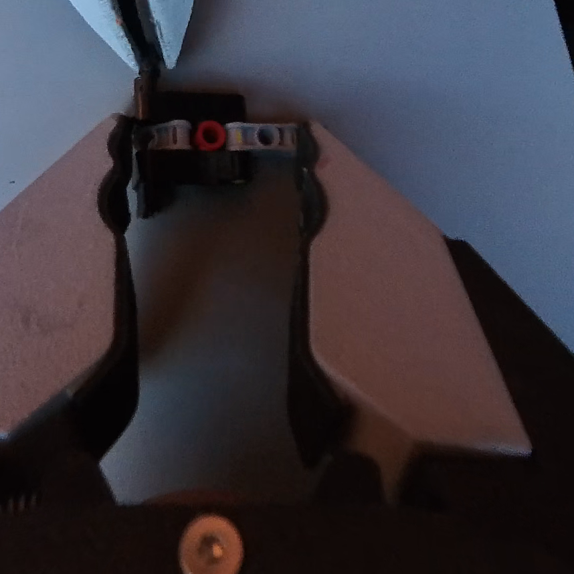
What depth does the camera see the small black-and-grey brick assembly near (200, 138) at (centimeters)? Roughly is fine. 14
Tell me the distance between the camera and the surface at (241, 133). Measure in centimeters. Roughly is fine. 14
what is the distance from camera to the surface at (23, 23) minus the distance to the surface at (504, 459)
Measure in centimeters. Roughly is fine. 7
